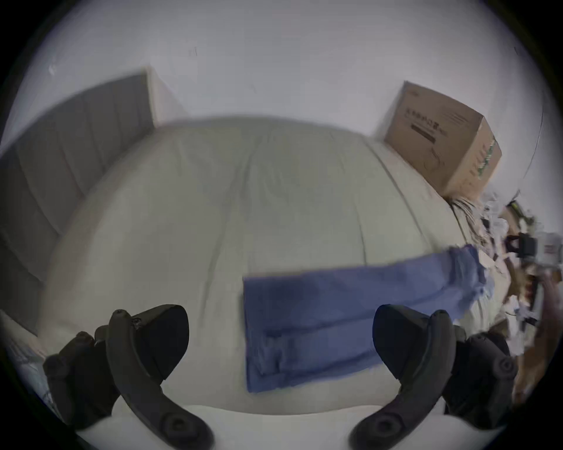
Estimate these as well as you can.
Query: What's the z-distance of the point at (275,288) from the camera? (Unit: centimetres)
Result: About 22.6 centimetres.
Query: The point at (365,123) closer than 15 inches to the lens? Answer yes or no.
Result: No.
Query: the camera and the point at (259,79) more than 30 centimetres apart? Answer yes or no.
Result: Yes.
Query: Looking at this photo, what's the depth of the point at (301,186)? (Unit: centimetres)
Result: About 38.4 centimetres.
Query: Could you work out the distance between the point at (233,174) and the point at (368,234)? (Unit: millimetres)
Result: About 335 millimetres.
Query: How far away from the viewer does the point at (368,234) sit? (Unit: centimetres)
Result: About 31.9 centimetres.
